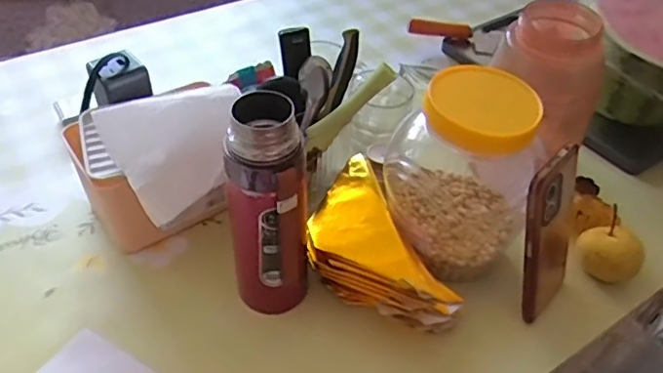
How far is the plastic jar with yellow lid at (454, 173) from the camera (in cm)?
54.4
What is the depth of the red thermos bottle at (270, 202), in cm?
47.5
